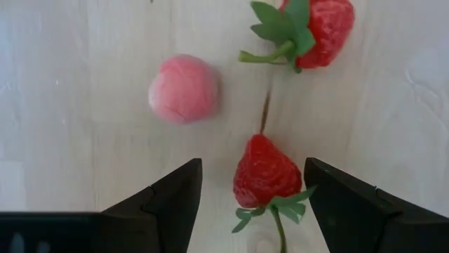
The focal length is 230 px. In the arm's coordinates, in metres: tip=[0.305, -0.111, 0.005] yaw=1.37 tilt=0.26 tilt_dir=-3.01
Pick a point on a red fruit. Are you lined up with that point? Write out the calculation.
Red fruit: pixel (267, 178)
Where the gripper would land: (247, 168)
Error right in the picture ≈ 0.008 m
Error up in the picture ≈ 0.002 m
Picture right, in the arm's axes = (cos(yaw), sin(yaw)) = (cos(1.37), sin(1.37)) = (0.199, 0.980)
Picture up, in the arm's axes = (-sin(yaw), cos(yaw)) = (-0.980, 0.199)
Move = error right · picture right + error up · picture up = 0.008 · (0.199, 0.980) + 0.002 · (-0.980, 0.199) = (0.000, 0.008) m
Target = tip + move = (0.305, -0.111) + (0.000, 0.008) = (0.305, -0.103) m
Distance to move = √(0.000² + 0.008²) = 0.008 m
Lined up (within 0.02 m)? 0.008 < 0.02, so yes
